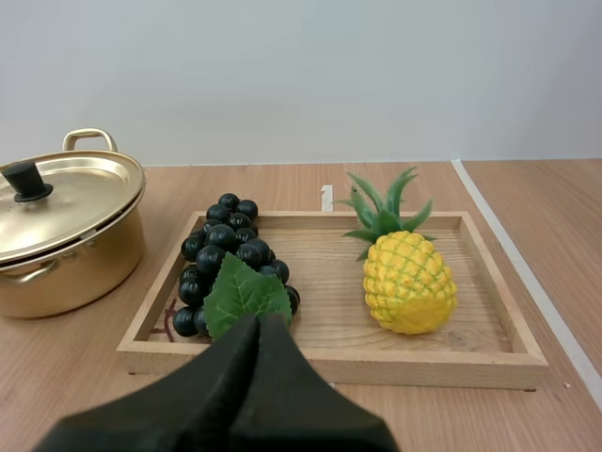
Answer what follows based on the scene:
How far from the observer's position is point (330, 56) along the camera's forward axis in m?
0.40

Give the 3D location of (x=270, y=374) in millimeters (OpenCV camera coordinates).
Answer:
(-7, 30, 76)

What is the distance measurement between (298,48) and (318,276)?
0.850ft

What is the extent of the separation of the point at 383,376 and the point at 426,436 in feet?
0.13

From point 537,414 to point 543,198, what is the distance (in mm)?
259

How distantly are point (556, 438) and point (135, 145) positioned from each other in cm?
51.3

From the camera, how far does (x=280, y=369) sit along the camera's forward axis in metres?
0.08

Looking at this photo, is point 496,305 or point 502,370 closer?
point 502,370

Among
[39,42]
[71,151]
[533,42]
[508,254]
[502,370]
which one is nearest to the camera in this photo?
[502,370]

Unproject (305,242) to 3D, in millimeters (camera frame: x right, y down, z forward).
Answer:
(2, 12, 333)

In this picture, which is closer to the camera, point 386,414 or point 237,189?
point 386,414

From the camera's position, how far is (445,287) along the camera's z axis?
0.22 meters

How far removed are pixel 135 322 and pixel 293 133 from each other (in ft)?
0.98

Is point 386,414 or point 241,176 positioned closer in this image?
point 386,414

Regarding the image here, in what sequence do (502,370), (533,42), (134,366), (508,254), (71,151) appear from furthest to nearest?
(533,42) → (71,151) → (508,254) → (134,366) → (502,370)

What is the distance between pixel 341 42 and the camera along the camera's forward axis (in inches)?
15.49

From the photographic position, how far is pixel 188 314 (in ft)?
0.78

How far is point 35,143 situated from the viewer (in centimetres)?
49.2

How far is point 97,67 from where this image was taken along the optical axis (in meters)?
0.42

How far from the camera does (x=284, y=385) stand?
0.07m

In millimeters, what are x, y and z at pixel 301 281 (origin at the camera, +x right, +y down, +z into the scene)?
(-2, 41, 294)

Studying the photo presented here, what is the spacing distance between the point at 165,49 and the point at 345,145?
0.24 meters

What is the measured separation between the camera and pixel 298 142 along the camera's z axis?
1.531 ft
